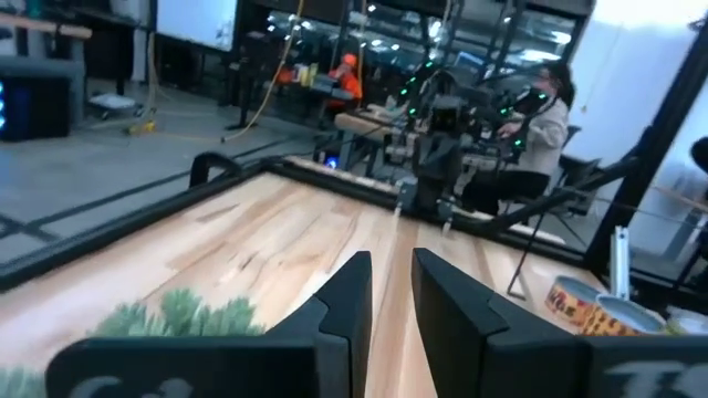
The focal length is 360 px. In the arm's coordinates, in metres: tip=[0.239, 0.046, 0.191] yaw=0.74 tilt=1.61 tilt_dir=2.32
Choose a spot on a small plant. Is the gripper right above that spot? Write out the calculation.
Small plant: pixel (185, 318)
Going straight down, the gripper lands: below the picture
Error right in the picture ~ -0.076 m
Error up in the picture ~ 0.044 m
Picture right, in the arm's axes = (cos(yaw), sin(yaw)) = (cos(0.74), sin(0.74)) = (0.738, 0.674)
Picture up, in the arm's axes = (-sin(yaw), cos(yaw)) = (-0.674, 0.738)
Move = error right * picture right + error up * picture up = -0.076 * (0.738, 0.674) + 0.044 * (-0.674, 0.738) = (-0.086, -0.019) m
Target = tip + move = (0.239, 0.046) + (-0.086, -0.019) = (0.153, 0.027) m
Length of the move = sqrt((-0.086)**2 + (-0.019)**2) = 0.088 m
Lined up (within 0.02 m)? 0.088 >= 0.02, so no
